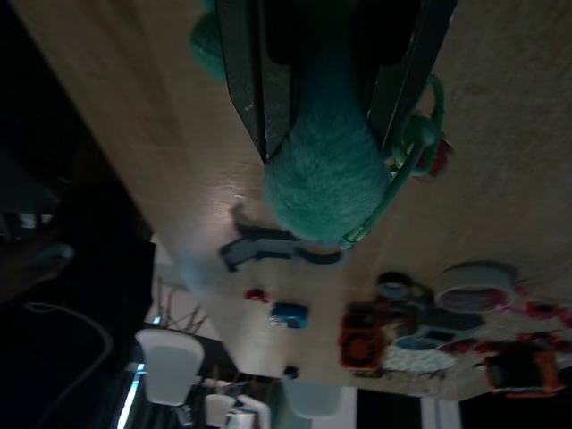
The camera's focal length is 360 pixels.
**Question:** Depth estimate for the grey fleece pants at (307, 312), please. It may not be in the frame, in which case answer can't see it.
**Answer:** can't see it

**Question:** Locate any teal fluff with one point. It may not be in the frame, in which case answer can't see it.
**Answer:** (325, 179)

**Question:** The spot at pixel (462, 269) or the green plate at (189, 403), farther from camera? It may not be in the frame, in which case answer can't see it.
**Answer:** can't see it

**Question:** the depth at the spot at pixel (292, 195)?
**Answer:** It's 3.1 inches away.

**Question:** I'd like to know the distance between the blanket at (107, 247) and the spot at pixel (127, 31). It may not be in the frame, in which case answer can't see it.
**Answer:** can't see it

